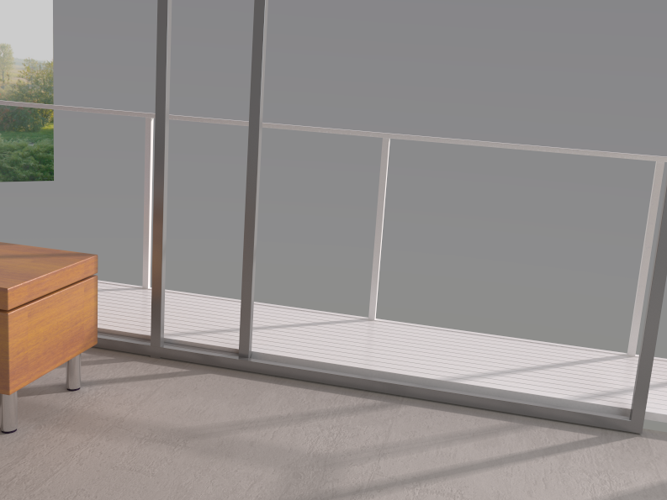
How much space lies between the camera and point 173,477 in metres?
2.51

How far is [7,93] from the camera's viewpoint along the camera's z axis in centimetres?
2202

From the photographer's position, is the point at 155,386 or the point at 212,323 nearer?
the point at 155,386

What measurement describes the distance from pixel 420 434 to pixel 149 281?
2065 millimetres

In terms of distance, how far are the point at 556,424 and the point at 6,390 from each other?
2.12 metres

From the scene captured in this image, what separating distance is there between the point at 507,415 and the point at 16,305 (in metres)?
1.98

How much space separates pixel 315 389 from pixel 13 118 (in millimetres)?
21677

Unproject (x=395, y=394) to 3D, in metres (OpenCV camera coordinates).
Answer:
(0.27, 0.63, 3.26)

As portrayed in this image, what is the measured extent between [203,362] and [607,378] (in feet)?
6.11

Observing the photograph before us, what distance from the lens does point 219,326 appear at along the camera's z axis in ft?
12.4

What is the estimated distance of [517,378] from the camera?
3.37 metres

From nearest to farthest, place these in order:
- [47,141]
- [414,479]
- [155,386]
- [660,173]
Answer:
[414,479] → [155,386] → [660,173] → [47,141]

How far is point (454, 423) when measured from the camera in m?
3.04

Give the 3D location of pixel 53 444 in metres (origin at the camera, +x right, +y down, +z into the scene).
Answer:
(-0.99, 0.69, 2.68)

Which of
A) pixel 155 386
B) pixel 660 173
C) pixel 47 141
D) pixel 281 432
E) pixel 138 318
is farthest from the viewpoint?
pixel 47 141

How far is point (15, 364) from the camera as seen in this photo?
2.64m

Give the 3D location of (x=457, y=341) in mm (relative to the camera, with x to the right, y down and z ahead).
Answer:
(629, 465, 3795)

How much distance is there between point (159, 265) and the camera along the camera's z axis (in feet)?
11.2

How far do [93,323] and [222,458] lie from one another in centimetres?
87

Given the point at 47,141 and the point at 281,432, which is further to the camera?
the point at 47,141

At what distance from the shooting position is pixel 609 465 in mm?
2776

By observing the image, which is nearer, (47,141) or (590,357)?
(590,357)

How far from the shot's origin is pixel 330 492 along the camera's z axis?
2481mm
